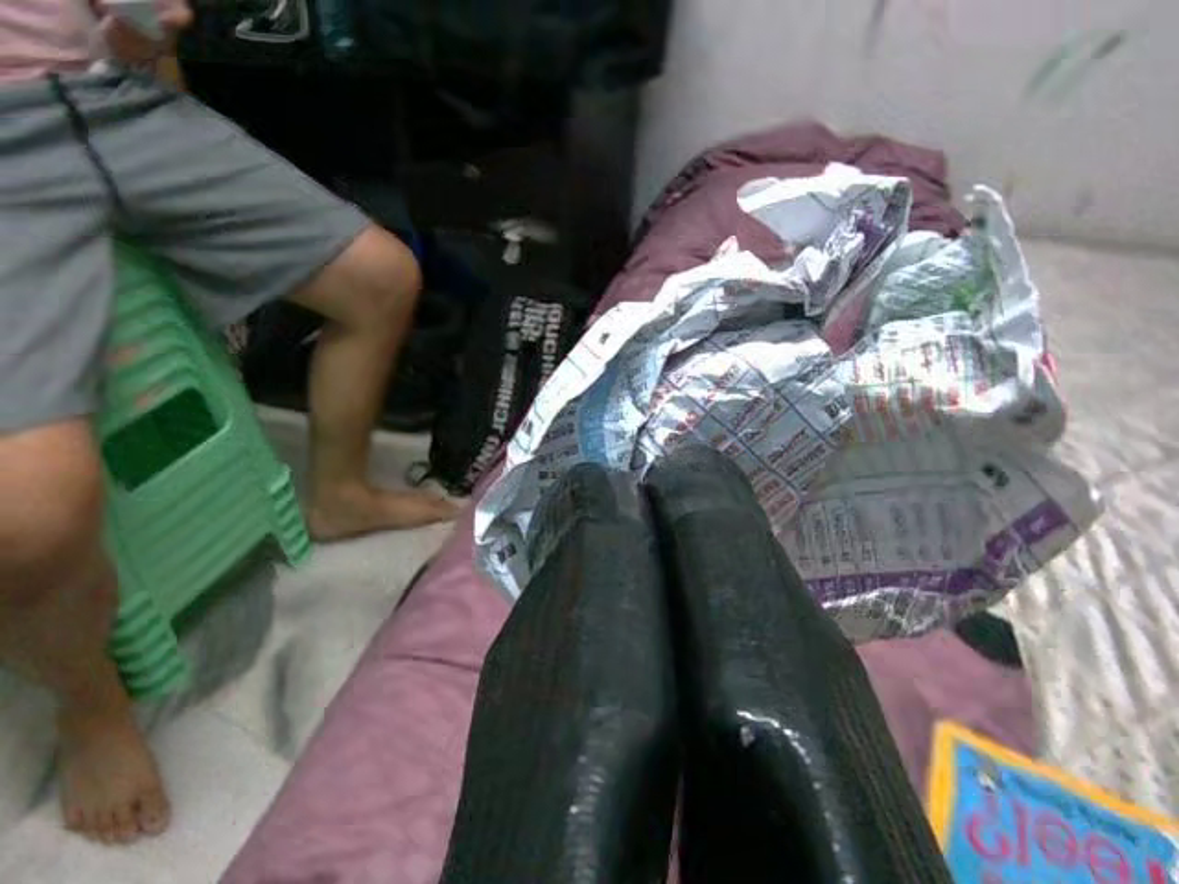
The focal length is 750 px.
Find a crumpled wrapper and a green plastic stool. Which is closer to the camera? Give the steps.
Crumpled wrapper: pixel (828, 396), depth ≈ 12.8 cm
Green plastic stool: pixel (174, 479), depth ≈ 90.0 cm
Comparison: 12.8 < 90.0
Answer: crumpled wrapper
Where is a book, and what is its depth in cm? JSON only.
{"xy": [1032, 818], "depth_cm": 41.3}
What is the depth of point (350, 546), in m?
1.151
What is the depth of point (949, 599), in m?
0.139
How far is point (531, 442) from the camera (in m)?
0.126
